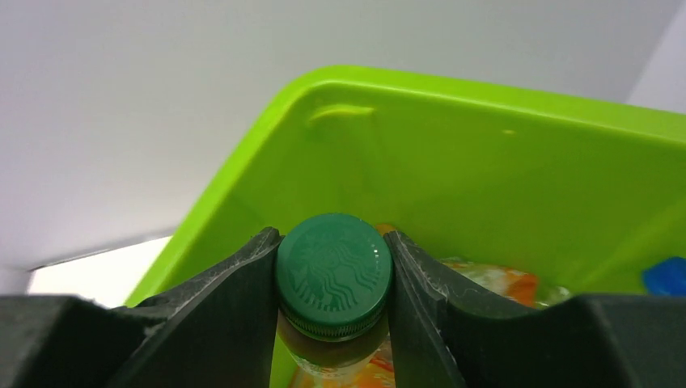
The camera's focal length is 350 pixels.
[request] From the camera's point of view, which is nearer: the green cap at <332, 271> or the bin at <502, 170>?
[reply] green cap
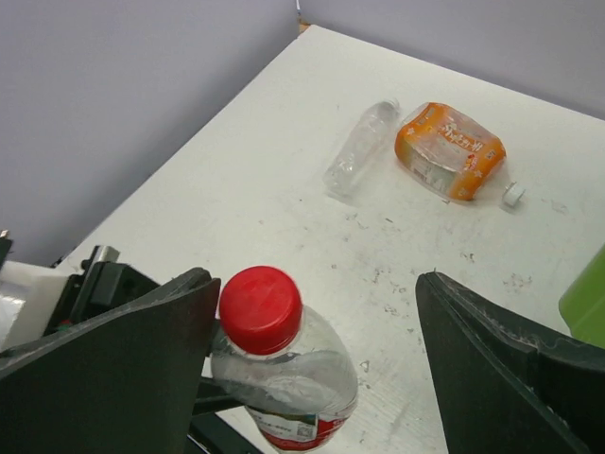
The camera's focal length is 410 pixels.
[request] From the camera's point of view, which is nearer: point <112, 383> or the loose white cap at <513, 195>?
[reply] point <112, 383>
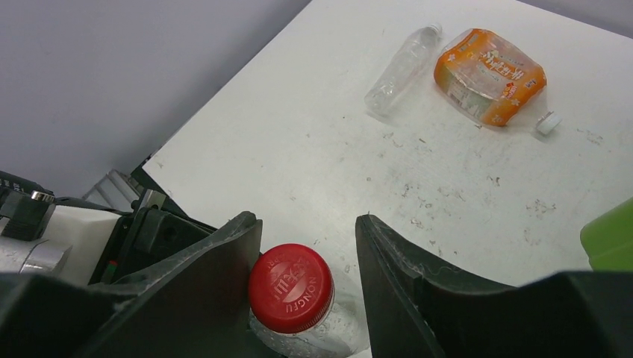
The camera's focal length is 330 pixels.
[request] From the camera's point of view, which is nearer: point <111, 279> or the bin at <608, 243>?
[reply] point <111, 279>
